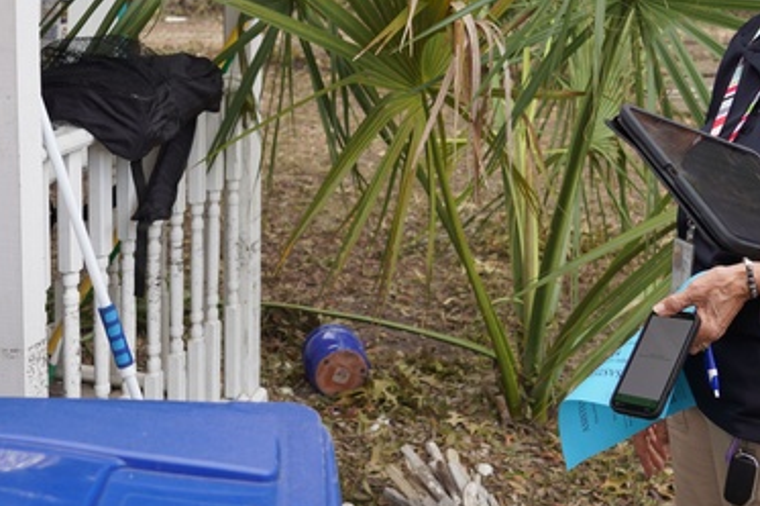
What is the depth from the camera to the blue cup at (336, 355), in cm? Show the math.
Edges: (336, 322), (336, 396)
True size across the view ≈ 28.3 cm
Apparent size = 396 - 322 = 74 px
Focal length ≈ 1400 px
Depth = focal length × true size / apparent size = 1400 × 28.3 / 74 = 535.4 cm
